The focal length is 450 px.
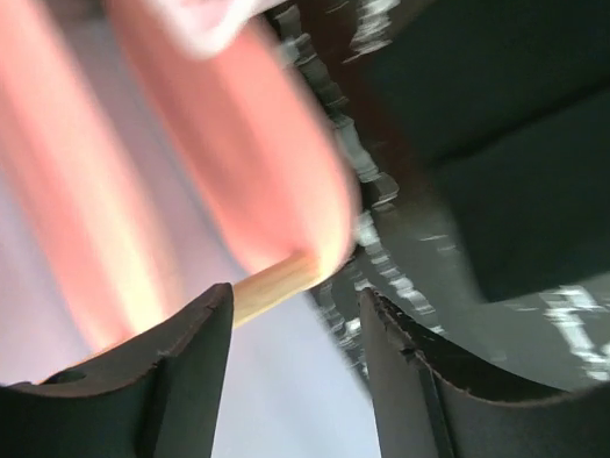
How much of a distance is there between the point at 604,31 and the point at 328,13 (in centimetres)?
18.2

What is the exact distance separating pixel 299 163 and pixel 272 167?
0.031m

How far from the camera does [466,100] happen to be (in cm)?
28.9

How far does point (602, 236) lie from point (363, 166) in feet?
0.557

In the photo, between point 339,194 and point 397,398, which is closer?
point 397,398

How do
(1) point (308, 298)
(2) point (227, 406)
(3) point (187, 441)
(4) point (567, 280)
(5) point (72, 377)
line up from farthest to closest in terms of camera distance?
(1) point (308, 298) > (2) point (227, 406) > (4) point (567, 280) > (3) point (187, 441) > (5) point (72, 377)

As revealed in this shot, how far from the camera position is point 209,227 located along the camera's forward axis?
1.538 feet

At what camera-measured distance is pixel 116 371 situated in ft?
0.239

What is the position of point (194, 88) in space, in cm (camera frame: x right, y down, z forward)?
(-10.3, -13.1, 42.3)

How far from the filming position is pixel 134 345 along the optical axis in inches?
3.50

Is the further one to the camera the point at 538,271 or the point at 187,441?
the point at 538,271

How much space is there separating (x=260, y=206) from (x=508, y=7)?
0.807ft

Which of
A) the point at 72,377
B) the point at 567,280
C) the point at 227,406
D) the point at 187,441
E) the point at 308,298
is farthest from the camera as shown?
the point at 308,298

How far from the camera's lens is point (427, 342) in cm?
9.4

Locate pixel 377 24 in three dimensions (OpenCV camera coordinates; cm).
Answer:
(5.0, -14.0, 31.3)

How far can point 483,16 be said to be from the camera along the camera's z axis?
26.6 centimetres

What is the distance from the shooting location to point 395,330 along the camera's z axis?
0.100m

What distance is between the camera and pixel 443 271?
34.2cm

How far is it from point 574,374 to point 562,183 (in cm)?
13.2

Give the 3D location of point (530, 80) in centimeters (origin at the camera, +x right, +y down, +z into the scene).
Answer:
(13.0, -8.5, 26.1)

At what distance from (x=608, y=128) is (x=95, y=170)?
276 millimetres

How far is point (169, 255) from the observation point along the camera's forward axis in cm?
25.0

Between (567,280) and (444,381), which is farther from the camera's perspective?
(567,280)
